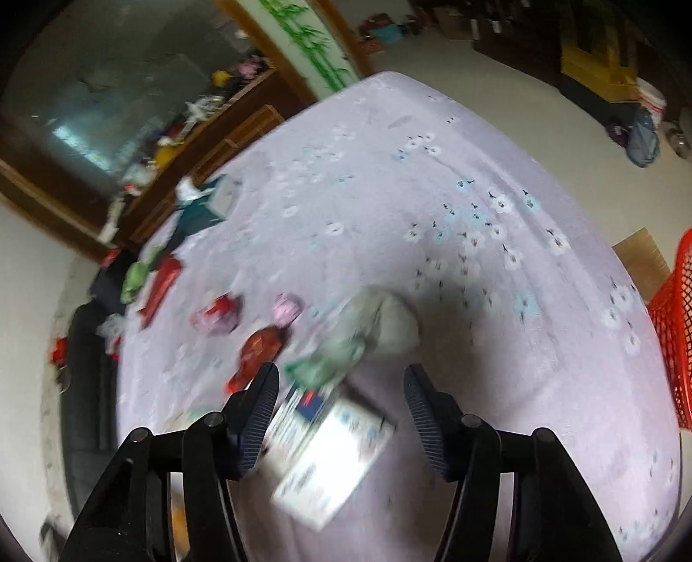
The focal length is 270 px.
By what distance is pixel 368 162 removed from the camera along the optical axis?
1.090 ft

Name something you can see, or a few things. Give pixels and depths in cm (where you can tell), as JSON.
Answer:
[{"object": "purple floral tablecloth", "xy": [432, 194], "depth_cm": 26.1}, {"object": "red basket", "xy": [676, 329]}, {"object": "green-rimmed white bag", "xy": [372, 333], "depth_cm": 17.8}, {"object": "white box", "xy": [334, 450], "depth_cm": 16.8}, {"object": "dark red wrapper", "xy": [258, 350], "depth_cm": 24.0}]

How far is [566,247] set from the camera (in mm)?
166

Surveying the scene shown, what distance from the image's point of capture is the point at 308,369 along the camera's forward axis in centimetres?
16.5

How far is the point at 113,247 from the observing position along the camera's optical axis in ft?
3.416

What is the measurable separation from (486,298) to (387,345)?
8.8cm

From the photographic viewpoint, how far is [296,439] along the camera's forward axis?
17.7 centimetres

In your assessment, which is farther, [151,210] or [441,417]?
[151,210]

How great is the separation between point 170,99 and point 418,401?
415.9 centimetres

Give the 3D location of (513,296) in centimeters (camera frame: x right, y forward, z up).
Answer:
(13.2, 18.0, -1.0)

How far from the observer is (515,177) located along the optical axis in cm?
21.7

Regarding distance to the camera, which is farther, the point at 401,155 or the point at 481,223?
the point at 401,155

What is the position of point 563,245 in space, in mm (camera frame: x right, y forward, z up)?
(182, 168, 33)

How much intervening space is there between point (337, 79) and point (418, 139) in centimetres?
89.8

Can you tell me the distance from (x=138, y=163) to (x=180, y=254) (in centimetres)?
81.4

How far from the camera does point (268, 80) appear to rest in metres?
0.717

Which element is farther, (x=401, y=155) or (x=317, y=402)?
(x=401, y=155)

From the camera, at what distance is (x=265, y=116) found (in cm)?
82.5
